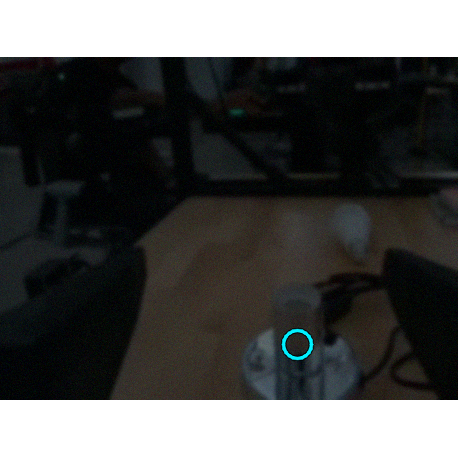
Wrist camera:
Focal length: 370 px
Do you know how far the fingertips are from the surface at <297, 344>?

The gap is 18.5 cm.

